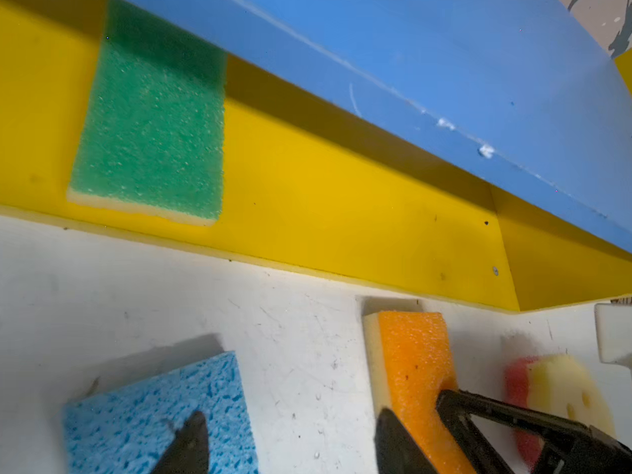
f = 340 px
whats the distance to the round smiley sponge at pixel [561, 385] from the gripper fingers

About 314 mm straight-line.

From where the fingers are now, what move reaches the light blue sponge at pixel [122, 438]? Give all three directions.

It's 68 mm left, 47 mm down and 29 mm forward.

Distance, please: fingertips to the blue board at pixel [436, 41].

Around 125 mm to the blue board at pixel [436, 41].

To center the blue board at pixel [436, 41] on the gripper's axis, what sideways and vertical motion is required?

In gripper coordinates, pointing the fingers straight at the blue board at pixel [436, 41] calls for a shift of 52 mm right and 90 mm up.

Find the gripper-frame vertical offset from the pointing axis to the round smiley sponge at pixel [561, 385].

The gripper's vertical error to the round smiley sponge at pixel [561, 385], expressed in its own frame, is 153 mm down.

